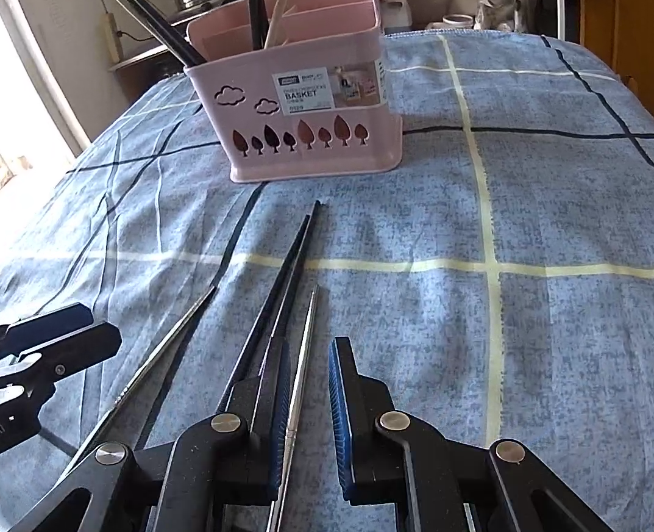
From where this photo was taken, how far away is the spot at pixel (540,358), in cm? 15.7 cm
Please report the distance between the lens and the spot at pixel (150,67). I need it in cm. 138.6 cm
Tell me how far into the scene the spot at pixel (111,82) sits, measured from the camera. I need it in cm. 128.5 cm
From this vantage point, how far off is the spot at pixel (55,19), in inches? 36.3 in
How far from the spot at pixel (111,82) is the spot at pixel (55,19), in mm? 413 mm
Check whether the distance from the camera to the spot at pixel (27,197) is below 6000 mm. yes
